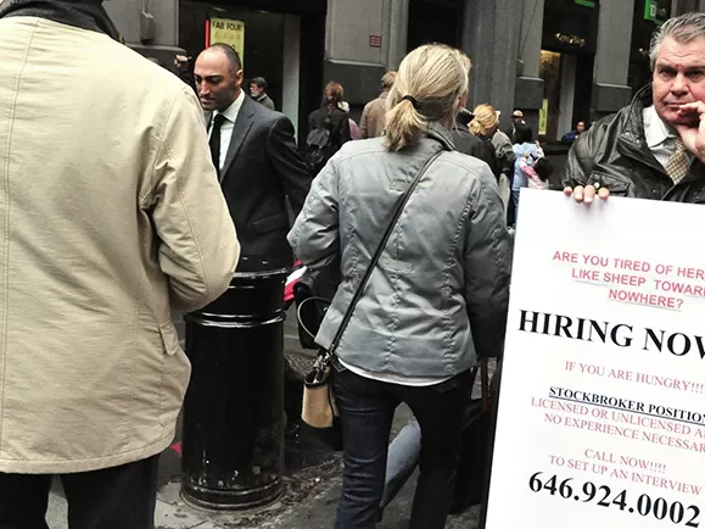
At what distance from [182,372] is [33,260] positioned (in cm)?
48

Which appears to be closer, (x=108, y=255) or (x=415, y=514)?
(x=108, y=255)

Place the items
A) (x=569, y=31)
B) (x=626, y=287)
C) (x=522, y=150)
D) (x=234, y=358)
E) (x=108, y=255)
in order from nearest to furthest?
1. (x=108, y=255)
2. (x=626, y=287)
3. (x=234, y=358)
4. (x=522, y=150)
5. (x=569, y=31)

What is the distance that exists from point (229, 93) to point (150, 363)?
6.29 ft

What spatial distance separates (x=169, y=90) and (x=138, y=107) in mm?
89

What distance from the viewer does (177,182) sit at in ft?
6.72

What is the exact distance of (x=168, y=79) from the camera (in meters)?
2.08

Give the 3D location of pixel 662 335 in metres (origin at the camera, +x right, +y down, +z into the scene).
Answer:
(0.89, 0.20, 2.46)

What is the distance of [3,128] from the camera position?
2006 millimetres

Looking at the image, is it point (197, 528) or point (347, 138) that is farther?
point (347, 138)

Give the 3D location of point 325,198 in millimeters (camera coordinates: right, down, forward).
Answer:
(-90, -227, 2999)

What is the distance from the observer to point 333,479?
4.42 m

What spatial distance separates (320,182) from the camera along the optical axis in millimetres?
3036

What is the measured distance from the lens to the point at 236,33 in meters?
12.9

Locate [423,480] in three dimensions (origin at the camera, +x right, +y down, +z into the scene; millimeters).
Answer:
(249, 758, 3091)

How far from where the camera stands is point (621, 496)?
8.42 ft

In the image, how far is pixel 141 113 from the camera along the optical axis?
6.56 feet

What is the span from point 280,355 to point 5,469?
1959mm

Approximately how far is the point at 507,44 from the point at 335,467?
575 inches

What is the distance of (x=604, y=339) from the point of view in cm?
254

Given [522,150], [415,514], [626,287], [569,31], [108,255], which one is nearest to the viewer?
[108,255]

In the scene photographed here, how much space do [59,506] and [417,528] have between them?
1.79 metres

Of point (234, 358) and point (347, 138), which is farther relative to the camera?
point (347, 138)
